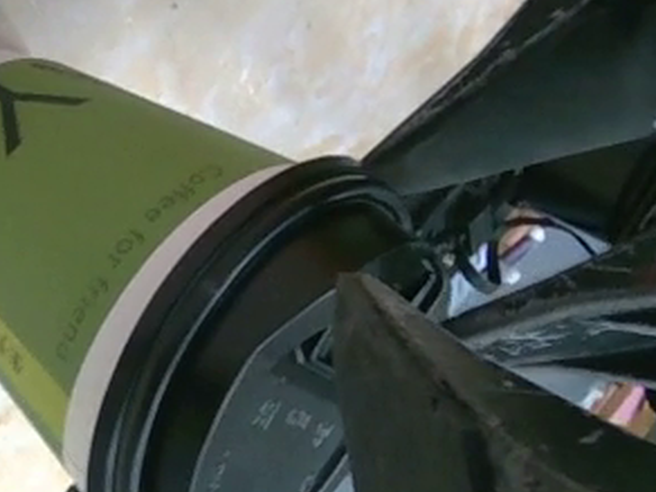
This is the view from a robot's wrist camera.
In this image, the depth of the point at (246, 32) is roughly 32 cm.
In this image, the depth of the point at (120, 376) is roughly 17 cm.
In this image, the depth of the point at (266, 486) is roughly 19 cm.
